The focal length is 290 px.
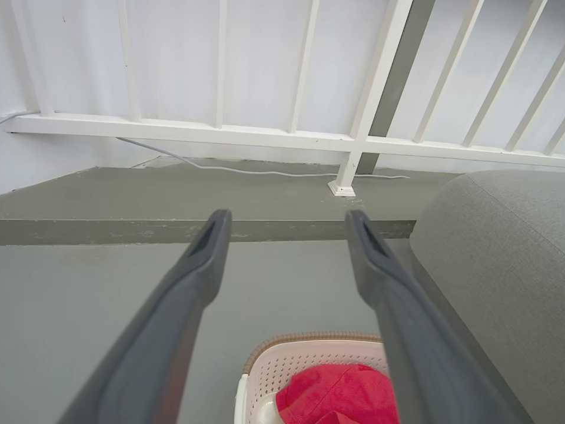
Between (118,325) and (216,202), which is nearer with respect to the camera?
(118,325)

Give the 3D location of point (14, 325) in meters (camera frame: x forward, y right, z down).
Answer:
(0.498, -0.485, 0.206)

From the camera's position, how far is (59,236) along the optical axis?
2.112ft

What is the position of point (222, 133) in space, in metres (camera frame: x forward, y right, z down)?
(0.707, -0.149, -0.194)

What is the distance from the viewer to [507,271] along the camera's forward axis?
464 millimetres

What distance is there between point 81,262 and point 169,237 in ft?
0.636

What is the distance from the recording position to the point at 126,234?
67.7 centimetres

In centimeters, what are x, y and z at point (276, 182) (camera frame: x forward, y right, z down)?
(90.4, -1.7, -9.4)

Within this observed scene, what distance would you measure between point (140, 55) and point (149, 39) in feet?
0.151

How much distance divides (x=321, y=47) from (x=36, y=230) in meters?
0.815

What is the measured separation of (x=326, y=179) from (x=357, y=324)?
48.9 centimetres

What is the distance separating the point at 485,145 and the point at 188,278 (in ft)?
3.992

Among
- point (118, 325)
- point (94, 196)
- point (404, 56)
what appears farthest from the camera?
point (404, 56)

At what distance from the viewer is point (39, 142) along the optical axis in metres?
0.663

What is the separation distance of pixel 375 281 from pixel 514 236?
1.716ft

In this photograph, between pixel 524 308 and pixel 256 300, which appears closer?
pixel 524 308

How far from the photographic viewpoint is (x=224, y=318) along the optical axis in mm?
586

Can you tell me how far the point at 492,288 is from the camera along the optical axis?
1.587 ft

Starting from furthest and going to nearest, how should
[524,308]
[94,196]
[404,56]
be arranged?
[404,56] → [94,196] → [524,308]

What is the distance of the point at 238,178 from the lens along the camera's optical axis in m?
0.886

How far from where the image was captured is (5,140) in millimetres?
605

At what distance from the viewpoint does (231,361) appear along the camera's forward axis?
519 mm

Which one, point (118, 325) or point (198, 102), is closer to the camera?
point (118, 325)
